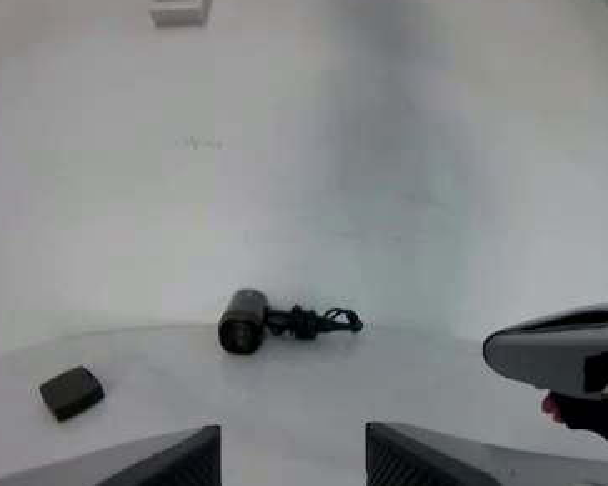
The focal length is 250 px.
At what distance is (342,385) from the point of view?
294 mm

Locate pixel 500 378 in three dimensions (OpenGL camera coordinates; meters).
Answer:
(0.340, -0.209, -0.321)

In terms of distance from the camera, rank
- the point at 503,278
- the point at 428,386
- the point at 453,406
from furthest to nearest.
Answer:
the point at 503,278 > the point at 428,386 > the point at 453,406

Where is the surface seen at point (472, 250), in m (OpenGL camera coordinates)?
(0.397, -0.001, -0.542)

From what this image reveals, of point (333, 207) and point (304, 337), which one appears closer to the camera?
point (304, 337)

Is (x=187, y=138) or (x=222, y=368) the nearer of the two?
(x=222, y=368)

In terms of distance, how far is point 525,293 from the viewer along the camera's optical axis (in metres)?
0.611

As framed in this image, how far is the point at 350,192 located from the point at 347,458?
41.5cm

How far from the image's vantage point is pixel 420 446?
53 mm

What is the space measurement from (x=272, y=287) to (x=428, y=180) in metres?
0.380

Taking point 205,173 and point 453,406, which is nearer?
point 453,406

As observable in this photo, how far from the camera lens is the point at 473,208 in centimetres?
53.0

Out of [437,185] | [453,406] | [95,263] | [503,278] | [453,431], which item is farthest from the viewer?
[503,278]

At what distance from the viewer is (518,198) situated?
0.559 m

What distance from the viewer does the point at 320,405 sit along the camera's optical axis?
0.829 feet

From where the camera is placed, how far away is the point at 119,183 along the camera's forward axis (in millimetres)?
377

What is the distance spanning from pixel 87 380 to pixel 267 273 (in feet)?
1.064

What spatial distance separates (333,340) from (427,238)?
0.293m

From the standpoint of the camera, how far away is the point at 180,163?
0.399m

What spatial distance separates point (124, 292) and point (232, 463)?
37.2cm

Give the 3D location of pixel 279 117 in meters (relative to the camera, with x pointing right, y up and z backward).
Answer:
(-0.040, 0.216, -0.425)

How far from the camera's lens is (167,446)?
54mm

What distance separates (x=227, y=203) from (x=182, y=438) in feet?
1.296
